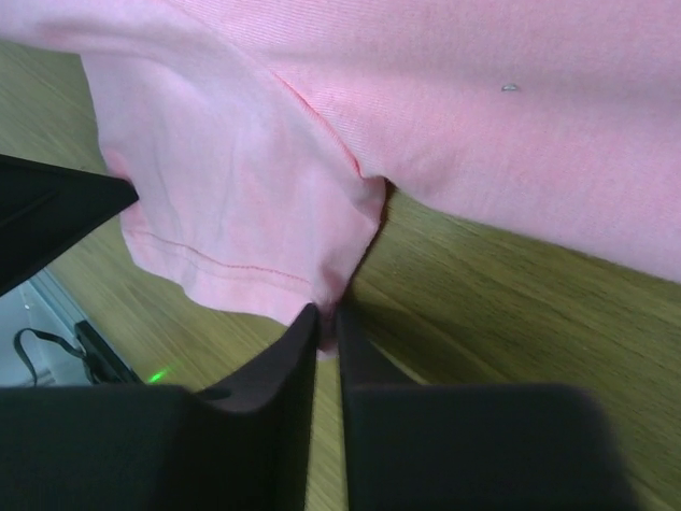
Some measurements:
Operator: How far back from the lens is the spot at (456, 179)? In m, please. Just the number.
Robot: 0.096
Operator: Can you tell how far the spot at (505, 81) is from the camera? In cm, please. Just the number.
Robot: 8.2
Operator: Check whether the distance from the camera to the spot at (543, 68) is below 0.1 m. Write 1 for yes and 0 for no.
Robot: 1
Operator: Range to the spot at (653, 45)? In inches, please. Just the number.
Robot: 2.7
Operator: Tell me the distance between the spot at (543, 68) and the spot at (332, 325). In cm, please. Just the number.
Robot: 10.0
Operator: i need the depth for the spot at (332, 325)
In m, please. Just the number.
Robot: 0.148
